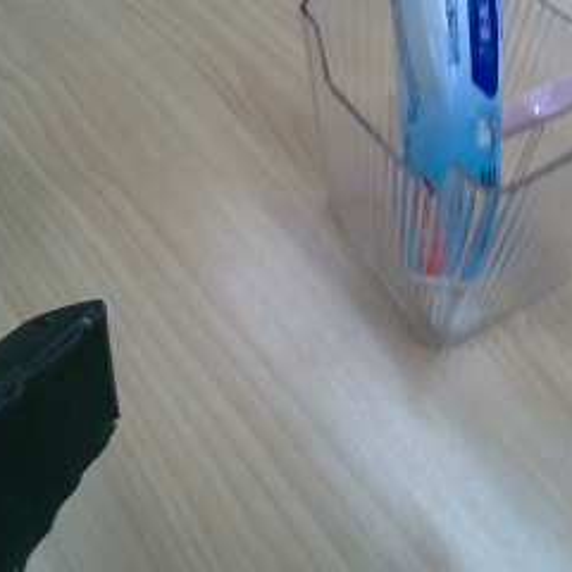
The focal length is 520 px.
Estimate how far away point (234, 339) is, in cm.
23.1
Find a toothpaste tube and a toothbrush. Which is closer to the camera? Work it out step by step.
Toothpaste tube: at (449, 39), depth ≈ 17.0 cm
Toothbrush: at (558, 96), depth ≈ 19.7 cm
Comparison: 17.0 < 19.7
Closer to the camera: toothpaste tube
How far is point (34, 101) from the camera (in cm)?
33.1
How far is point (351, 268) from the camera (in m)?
0.248
